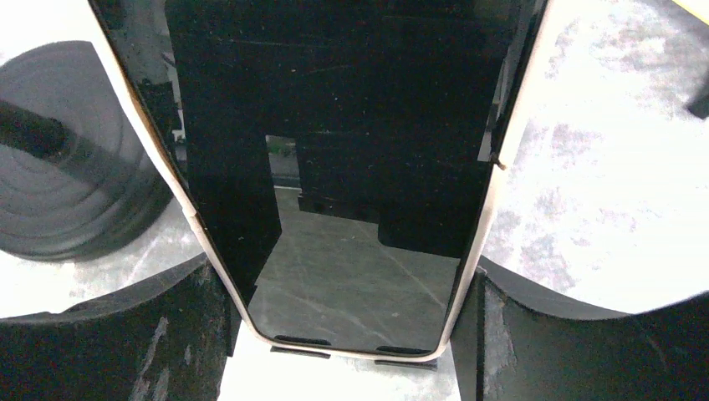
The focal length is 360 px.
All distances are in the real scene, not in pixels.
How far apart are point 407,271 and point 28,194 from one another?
182 millimetres

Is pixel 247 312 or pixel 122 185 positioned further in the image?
pixel 122 185

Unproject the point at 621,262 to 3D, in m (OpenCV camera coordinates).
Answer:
(0.117, 0.029, 0.161)

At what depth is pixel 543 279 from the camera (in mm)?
162

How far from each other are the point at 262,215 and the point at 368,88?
4.3cm

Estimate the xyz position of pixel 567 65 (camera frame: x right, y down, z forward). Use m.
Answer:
(0.103, -0.067, 0.180)

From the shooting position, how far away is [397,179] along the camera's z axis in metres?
0.076

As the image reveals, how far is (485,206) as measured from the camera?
3.13 inches

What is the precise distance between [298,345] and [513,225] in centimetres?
10.8

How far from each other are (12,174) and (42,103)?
0.121 ft

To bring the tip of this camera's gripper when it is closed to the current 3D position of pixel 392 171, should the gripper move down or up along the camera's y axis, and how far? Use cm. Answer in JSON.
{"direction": "up", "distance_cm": 2.4}

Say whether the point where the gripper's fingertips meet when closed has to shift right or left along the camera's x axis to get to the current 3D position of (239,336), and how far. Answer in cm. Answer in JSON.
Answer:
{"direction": "left", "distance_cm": 5.0}

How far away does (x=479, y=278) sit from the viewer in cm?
9.5

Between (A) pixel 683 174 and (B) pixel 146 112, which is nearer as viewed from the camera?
(B) pixel 146 112

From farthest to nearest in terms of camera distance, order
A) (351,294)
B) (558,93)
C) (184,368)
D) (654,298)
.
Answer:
(558,93) > (654,298) > (351,294) > (184,368)

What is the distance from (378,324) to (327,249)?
0.043 meters

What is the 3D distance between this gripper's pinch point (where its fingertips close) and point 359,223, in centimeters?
6.4

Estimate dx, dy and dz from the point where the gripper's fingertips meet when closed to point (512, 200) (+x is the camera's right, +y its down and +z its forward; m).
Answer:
(0.077, -0.018, 0.020)

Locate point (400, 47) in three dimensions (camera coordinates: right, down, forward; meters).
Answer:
(0.006, -0.024, 0.057)

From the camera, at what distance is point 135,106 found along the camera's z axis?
0.225 ft

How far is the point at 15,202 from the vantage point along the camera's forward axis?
16.7 cm

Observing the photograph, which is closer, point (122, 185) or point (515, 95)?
point (515, 95)

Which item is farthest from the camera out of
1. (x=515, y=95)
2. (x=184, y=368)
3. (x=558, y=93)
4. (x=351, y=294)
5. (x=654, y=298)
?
(x=558, y=93)

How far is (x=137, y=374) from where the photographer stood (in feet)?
0.228

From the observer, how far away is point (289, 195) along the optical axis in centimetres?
8.3

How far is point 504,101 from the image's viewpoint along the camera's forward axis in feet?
0.204

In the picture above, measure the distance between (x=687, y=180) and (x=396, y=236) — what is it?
0.163 meters
